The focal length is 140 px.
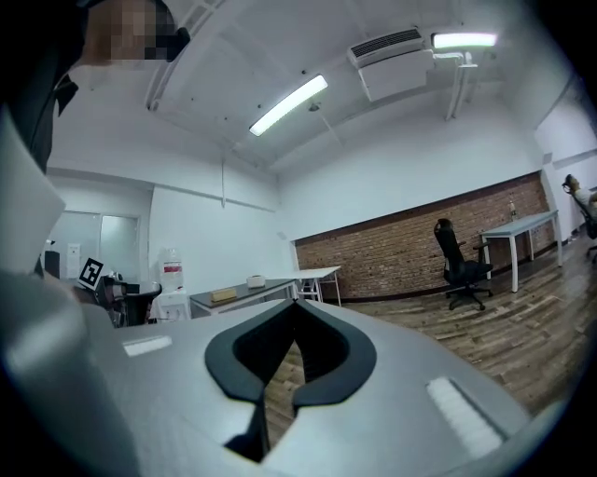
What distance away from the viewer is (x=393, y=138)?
1745 millimetres

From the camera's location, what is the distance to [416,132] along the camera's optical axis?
5.025 ft

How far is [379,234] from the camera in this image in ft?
6.594

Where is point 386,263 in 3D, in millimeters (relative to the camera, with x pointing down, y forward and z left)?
(435, 1937, -1287)

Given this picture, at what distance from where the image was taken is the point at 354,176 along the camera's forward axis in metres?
2.107

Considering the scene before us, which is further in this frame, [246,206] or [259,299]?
[246,206]

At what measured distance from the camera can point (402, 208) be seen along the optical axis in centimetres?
173.9

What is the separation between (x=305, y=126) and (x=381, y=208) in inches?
69.52

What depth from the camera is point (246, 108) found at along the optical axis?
1.583m

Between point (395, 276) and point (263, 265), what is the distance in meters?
2.087

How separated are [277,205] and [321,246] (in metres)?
1.213

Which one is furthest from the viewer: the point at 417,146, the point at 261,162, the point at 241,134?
the point at 261,162

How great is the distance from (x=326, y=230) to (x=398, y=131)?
2.021 metres

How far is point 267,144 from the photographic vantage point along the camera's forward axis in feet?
7.448

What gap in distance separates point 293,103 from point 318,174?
132.0 cm

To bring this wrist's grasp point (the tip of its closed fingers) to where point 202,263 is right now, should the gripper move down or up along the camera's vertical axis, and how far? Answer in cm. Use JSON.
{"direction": "down", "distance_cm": 30.0}

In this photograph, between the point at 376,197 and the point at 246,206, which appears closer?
the point at 376,197

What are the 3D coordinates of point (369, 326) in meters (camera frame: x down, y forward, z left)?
(0.051, 0.067, -0.038)

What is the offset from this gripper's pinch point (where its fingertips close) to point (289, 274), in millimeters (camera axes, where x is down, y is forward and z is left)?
(603, 2172, 182)

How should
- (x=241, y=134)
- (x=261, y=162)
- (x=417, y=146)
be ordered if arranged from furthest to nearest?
(x=261, y=162) → (x=241, y=134) → (x=417, y=146)

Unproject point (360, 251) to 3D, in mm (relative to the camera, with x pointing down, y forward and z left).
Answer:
(266, 2161, -944)

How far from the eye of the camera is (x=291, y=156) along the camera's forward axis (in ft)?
8.112

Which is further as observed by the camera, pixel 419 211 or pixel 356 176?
pixel 356 176

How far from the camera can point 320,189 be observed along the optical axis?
7.998 ft

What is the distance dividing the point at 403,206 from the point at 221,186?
2638 mm

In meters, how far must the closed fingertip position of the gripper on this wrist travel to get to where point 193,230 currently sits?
1.922

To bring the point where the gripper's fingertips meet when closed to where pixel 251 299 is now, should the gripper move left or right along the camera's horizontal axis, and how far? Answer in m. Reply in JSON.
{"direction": "left", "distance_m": 0.464}
